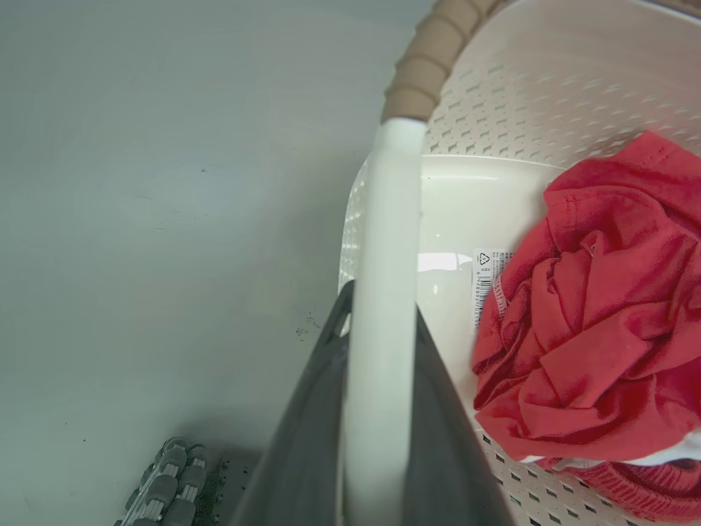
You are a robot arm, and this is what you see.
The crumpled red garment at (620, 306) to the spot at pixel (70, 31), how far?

Approximately 0.462 m.

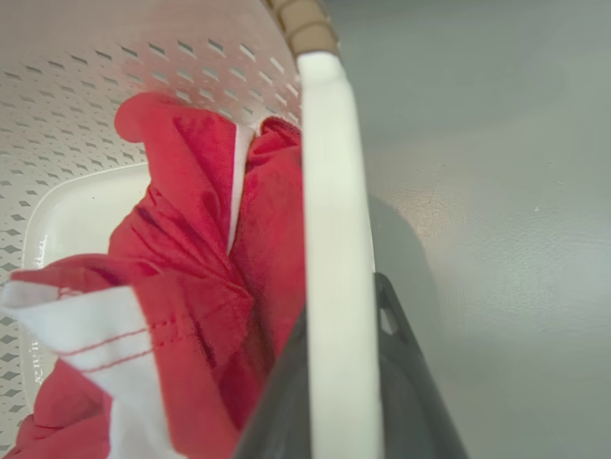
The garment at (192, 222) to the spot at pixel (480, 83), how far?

Approximately 0.162 m.

